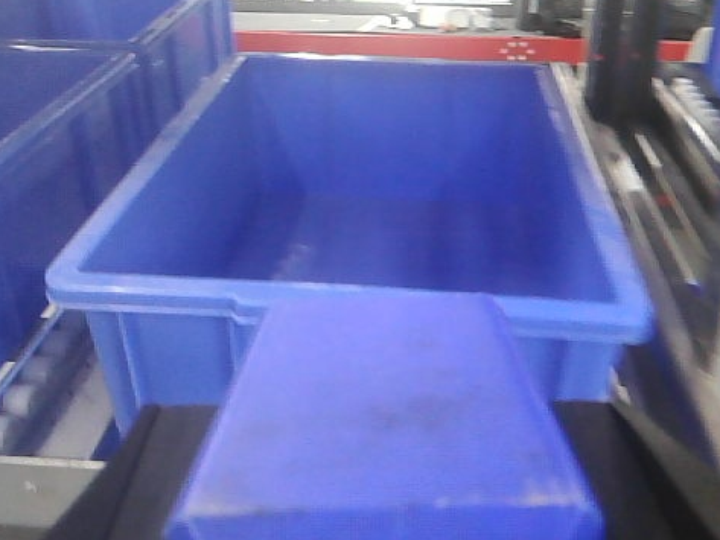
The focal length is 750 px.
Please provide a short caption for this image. Gripper with a blue block before a blue bin
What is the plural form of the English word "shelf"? The plural form of "shelf" is "shelves".
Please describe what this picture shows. A blue block is in the foreground between dark gripper fingers, with an open blue bin behind it and other blue containers to the left.
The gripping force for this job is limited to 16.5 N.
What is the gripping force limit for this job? 16.5 N
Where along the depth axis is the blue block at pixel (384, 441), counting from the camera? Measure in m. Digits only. 0.077
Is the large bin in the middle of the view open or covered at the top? Open at the top
